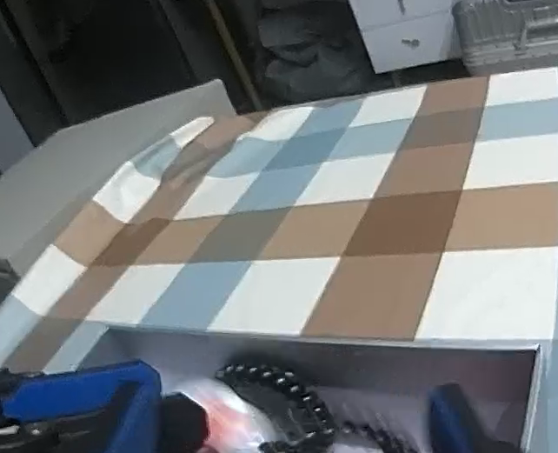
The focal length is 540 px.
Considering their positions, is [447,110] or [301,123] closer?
[447,110]

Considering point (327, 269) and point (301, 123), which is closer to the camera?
point (327, 269)

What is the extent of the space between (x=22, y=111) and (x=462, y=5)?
2334 millimetres

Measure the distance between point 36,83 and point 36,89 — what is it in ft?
0.103

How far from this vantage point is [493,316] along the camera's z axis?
0.745 feet

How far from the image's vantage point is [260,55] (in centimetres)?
201.2

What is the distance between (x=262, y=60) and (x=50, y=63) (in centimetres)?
108.8

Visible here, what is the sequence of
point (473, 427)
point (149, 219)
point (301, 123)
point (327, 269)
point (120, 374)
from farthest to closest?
point (301, 123) → point (149, 219) → point (327, 269) → point (120, 374) → point (473, 427)

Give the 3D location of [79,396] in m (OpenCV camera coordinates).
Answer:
(-0.071, 0.060, 0.175)

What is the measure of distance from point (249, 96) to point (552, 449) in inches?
81.52

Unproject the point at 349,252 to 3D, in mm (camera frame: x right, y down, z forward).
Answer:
(42, 15, 315)

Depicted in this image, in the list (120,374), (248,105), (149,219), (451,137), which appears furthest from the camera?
(248,105)

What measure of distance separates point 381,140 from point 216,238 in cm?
15.6

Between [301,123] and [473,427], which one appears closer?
[473,427]

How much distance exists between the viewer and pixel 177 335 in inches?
7.99

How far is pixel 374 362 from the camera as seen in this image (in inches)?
6.31

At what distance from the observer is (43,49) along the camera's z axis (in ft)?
7.579

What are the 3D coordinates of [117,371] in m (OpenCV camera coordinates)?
(-0.059, 0.052, 0.183)

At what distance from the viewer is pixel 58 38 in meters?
2.224

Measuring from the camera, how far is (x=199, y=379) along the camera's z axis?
212 millimetres

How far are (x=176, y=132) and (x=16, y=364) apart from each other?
1.033ft

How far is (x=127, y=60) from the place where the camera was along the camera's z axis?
2.058m

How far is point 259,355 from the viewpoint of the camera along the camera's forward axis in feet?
0.607
